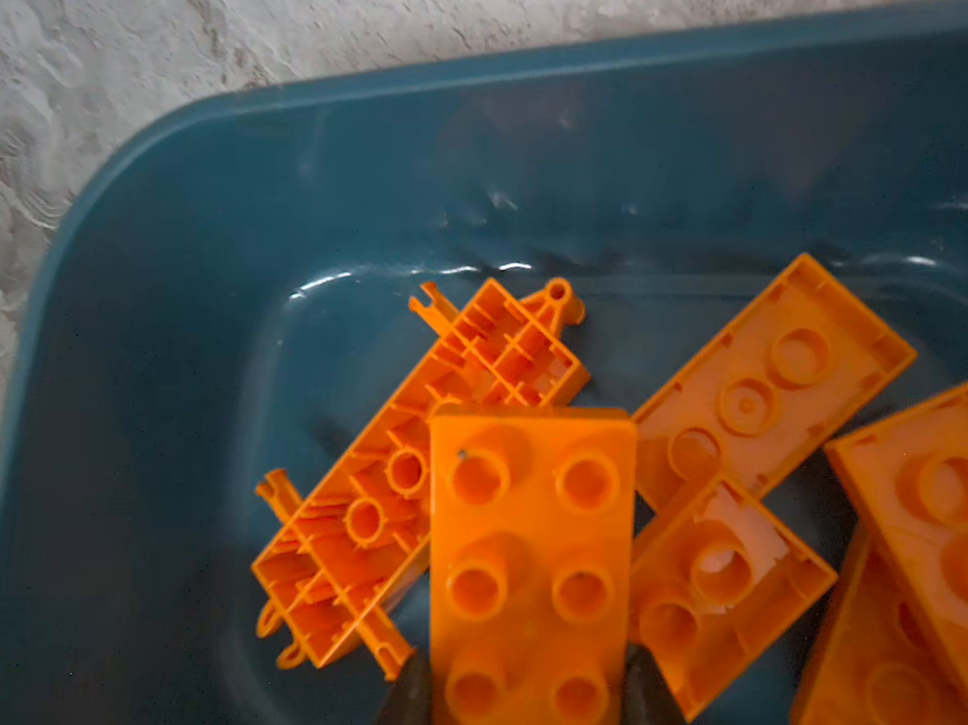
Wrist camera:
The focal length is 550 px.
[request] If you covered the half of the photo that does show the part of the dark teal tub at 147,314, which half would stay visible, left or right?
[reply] right
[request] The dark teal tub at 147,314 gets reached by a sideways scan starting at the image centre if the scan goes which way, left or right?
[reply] left
